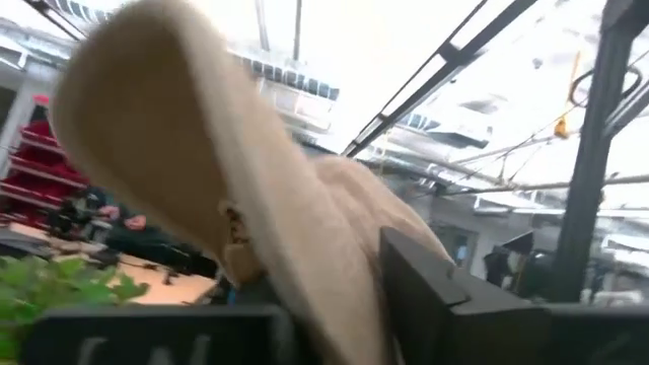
Question: Measure pixel column 491, row 27 to pixel column 440, row 261, straight line. Answer in cm.
Answer: 169.5 centimetres.

Question: Find the distance between pixel column 307, row 288 and pixel column 308, row 295. Answer in cm.
Answer: 0.2 centimetres.

Question: how far away is pixel column 440, row 261 from the camera in this shot
Answer in cm.
Answer: 7.8 centimetres.

Question: Need depth of pixel column 491, row 27 from the camera. Answer in cm.
Answer: 144.3 centimetres.

Question: Which one is more distant from the lens: pixel column 39, row 156 or pixel column 307, row 288?
Answer: Pixel column 39, row 156.

